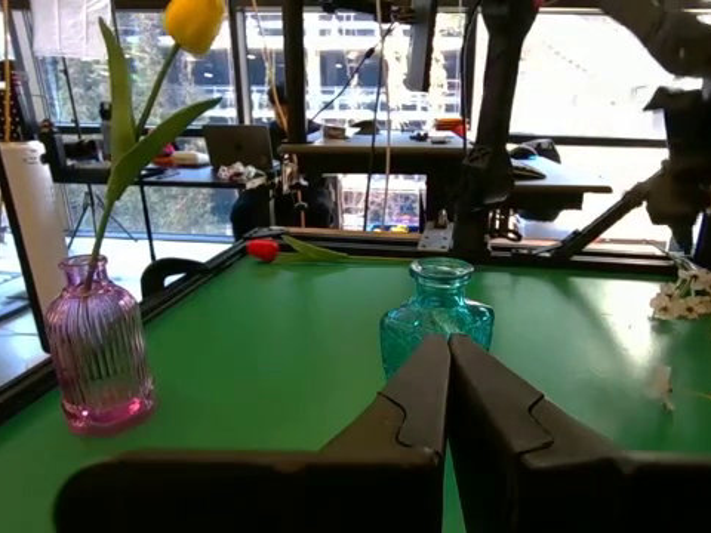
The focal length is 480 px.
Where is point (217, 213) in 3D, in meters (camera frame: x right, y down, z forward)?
(-0.970, -0.371, 3.511)

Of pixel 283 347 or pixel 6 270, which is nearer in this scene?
pixel 283 347

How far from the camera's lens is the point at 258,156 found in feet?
7.74

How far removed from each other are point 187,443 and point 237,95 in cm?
340.5

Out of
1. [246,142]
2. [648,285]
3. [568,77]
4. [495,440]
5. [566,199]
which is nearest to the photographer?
[495,440]

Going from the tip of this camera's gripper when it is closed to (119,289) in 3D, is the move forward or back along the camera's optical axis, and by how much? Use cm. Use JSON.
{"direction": "forward", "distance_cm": 27.1}

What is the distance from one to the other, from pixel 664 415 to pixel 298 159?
93.8cm

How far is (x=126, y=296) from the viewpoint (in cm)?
37.8

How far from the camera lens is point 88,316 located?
0.36 metres

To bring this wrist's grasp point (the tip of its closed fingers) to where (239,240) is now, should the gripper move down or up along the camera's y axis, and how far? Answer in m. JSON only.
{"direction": "up", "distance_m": 0.062}

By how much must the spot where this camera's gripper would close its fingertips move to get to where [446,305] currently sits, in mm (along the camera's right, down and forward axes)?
(45, 8, 235)

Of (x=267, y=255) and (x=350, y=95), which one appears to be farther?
(x=350, y=95)

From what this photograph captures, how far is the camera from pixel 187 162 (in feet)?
8.15

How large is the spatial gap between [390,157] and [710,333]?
73.7 centimetres

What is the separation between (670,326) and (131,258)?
3.31m

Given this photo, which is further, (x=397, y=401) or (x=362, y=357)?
(x=362, y=357)

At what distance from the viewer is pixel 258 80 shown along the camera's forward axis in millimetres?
3381

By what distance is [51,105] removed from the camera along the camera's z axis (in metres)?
3.24

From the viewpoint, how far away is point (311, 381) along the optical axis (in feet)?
1.45

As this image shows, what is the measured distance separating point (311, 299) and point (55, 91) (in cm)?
340.6

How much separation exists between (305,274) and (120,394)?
13.93 inches

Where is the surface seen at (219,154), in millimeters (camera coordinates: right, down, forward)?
(-661, -550, 2442)

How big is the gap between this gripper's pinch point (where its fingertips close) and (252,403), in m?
0.34

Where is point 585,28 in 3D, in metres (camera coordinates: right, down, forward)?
(1.543, -1.598, 3.075)

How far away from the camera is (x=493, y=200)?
0.71 metres

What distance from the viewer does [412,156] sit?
1090 mm

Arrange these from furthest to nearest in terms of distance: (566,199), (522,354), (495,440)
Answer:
(566,199), (522,354), (495,440)
